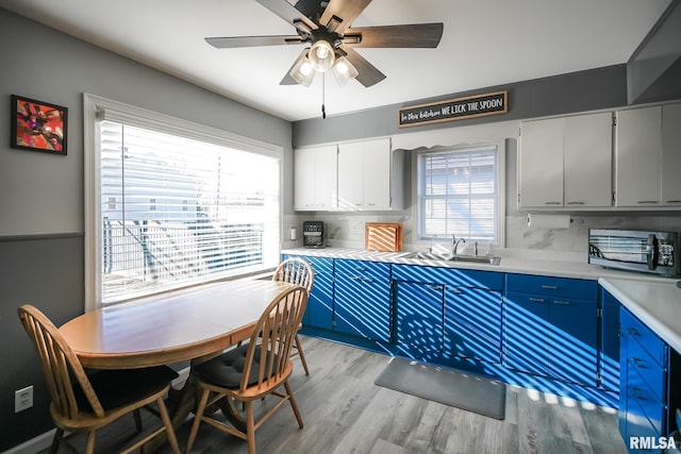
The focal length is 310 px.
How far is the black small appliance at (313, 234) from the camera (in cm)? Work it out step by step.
Edge pixels: (313, 220), (313, 247)
True size ≈ 33.6 cm
Size in the image = 247 - 220 = 27 px
Depth = focal length × true size / size in the image = 310 × 33.6 / 27 = 385.8 cm
